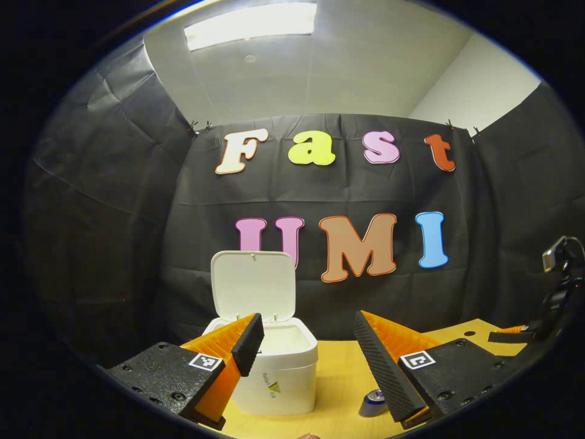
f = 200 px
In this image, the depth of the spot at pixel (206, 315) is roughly 0.74 m.
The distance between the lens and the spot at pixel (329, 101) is 1.98 m.
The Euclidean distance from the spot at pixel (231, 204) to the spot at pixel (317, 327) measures 0.72 m.
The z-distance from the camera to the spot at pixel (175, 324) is 0.70 m.
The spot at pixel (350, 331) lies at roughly 0.65 m from the camera.
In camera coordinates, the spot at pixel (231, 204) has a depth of 0.86 m.
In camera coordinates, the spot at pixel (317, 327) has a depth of 0.69 m.
